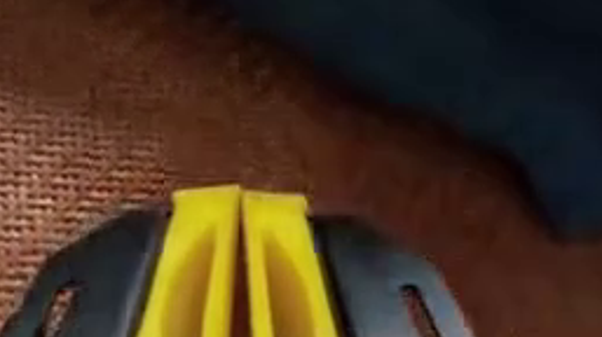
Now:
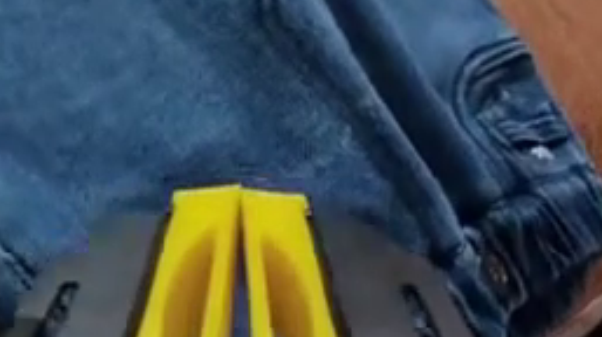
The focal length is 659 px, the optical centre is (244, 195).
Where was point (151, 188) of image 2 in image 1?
out of view
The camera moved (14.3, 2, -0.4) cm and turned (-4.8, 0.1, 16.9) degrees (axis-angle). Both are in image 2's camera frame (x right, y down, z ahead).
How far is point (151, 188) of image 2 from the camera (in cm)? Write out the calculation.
Same point in image 1: out of view, so can't triangulate
Estimated depth: about 25.5 cm
